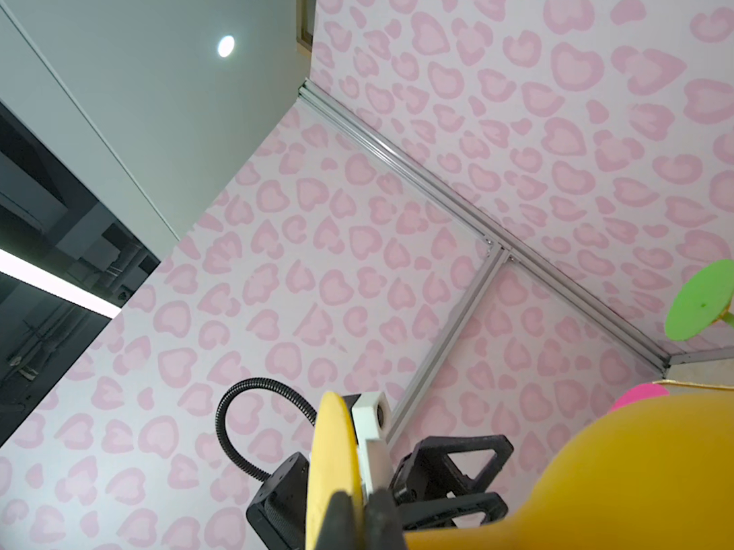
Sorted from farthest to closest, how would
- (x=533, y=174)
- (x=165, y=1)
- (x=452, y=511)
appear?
1. (x=165, y=1)
2. (x=533, y=174)
3. (x=452, y=511)

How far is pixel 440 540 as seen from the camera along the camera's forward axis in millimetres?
113

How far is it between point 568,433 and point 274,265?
2.216ft

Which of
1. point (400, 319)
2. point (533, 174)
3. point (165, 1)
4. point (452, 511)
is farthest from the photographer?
point (165, 1)

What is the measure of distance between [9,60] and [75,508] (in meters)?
1.519

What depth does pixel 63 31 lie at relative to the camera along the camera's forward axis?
5.340ft

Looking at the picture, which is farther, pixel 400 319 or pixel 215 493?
pixel 400 319

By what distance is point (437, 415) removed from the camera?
2.971 feet

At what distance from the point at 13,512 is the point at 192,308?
41.9cm

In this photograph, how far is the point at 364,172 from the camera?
99.7cm

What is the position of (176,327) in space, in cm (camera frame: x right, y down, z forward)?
(-36.8, 9.5, 86.7)

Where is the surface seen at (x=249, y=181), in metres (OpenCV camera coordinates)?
(-0.251, -0.187, 0.955)

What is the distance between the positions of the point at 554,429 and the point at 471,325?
0.827 feet

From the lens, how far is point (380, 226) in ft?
3.201

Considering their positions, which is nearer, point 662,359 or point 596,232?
point 596,232

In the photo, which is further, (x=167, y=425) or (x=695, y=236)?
(x=167, y=425)

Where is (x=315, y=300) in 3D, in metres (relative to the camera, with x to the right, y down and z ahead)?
(-0.105, 0.047, 0.921)

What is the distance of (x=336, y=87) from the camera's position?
95.3 cm

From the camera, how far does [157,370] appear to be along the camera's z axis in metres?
0.845

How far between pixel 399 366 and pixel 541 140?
18.56 inches

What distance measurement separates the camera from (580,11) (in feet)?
1.814

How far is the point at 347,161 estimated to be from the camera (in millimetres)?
998

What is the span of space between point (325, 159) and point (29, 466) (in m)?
0.767
